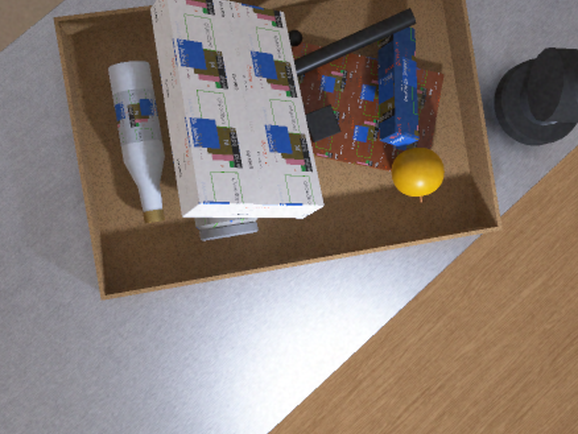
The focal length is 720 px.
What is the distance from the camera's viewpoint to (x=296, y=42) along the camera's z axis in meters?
1.095

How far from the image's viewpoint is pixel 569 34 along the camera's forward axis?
1197 mm

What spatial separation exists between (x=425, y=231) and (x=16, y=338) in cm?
64.5

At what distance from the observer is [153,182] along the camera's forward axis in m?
1.047

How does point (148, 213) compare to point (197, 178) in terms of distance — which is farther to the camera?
point (148, 213)

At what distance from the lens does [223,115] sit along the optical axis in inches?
36.28

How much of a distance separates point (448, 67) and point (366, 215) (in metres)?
0.273

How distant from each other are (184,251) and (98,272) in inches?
5.58

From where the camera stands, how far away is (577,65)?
0.988m

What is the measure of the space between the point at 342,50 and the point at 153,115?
11.50 inches

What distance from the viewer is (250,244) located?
3.646 feet

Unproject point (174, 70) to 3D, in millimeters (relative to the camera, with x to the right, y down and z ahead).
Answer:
(-144, -185, 914)

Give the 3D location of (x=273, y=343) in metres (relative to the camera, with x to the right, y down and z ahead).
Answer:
(-0.024, 0.196, 1.117)

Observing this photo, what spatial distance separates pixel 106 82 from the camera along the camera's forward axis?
3.555 ft

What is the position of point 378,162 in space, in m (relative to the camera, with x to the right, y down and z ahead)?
(0.139, -0.085, 1.132)

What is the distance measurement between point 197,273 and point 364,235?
0.268 meters

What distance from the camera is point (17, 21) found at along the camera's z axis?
138.9 centimetres

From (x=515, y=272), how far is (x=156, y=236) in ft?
4.293

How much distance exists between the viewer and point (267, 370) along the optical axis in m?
1.115
